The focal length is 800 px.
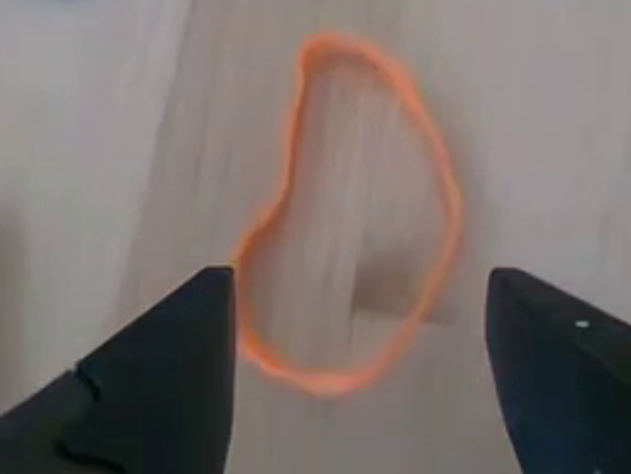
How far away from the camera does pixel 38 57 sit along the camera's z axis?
17.6cm

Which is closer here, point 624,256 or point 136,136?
point 624,256

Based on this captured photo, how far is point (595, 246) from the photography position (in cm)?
14.6

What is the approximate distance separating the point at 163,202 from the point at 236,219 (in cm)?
1.6

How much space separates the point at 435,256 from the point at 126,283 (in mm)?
62

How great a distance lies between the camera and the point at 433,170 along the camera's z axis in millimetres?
155

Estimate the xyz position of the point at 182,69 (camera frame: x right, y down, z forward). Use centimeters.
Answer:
(-2.9, -3.6, 16.9)

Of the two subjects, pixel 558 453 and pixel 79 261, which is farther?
pixel 79 261

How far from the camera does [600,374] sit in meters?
0.077

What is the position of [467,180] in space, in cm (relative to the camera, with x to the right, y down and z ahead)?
(2.9, -1.1, 15.3)

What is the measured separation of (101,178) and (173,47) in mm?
32

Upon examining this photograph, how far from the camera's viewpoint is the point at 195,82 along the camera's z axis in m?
0.168

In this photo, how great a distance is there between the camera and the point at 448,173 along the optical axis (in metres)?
0.153

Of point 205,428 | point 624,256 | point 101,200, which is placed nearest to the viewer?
point 205,428

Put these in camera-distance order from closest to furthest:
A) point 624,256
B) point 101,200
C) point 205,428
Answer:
point 205,428, point 624,256, point 101,200

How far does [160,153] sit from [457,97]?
0.204 feet

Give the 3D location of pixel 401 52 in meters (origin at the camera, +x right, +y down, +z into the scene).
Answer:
(0.018, -0.038, 0.161)

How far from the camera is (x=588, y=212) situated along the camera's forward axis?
0.485ft

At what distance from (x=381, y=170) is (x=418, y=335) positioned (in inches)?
1.28

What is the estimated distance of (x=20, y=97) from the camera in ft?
0.573

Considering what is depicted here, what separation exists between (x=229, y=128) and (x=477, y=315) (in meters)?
0.062

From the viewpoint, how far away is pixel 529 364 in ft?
0.306

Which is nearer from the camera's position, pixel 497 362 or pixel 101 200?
pixel 497 362
